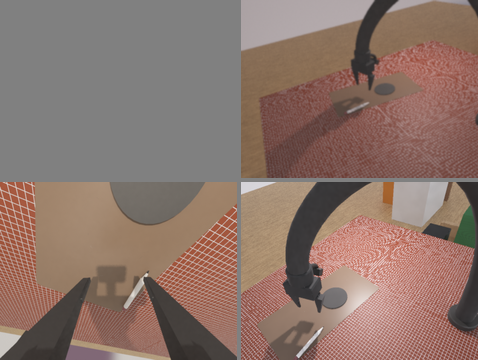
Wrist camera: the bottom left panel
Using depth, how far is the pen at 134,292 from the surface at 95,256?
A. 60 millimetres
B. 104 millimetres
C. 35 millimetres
B.
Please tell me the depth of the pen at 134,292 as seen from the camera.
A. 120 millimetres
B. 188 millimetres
B.
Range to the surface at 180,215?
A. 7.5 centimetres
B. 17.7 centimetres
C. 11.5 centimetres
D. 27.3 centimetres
C.
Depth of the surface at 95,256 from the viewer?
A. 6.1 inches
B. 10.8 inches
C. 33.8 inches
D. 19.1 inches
A.
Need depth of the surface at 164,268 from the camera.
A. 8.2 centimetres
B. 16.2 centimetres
B.
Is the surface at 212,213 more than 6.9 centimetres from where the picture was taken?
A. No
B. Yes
B.
